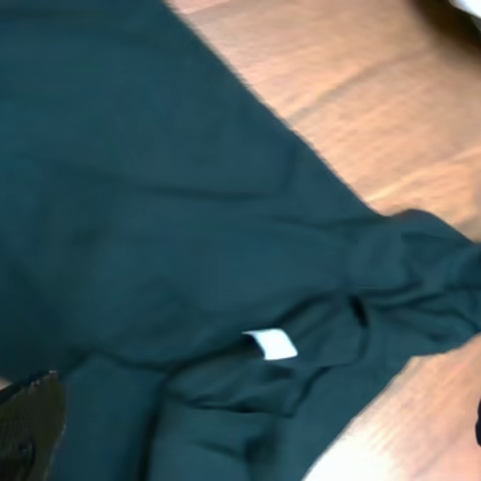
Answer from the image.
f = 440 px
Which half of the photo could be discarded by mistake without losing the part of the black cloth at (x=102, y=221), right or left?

Right.

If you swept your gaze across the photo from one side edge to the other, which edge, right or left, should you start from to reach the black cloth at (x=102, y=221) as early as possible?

Left.

